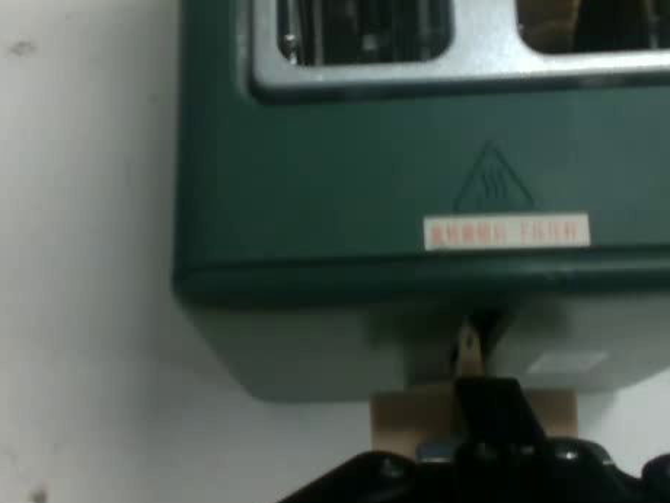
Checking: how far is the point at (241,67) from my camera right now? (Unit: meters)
approx. 0.175 m
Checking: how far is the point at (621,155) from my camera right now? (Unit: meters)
approx. 0.167 m
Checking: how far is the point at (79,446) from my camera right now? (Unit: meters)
approx. 0.313 m
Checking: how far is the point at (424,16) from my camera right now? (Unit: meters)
approx. 0.189 m
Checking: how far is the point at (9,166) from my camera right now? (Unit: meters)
approx. 0.345 m
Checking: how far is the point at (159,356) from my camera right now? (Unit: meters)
approx. 0.321 m
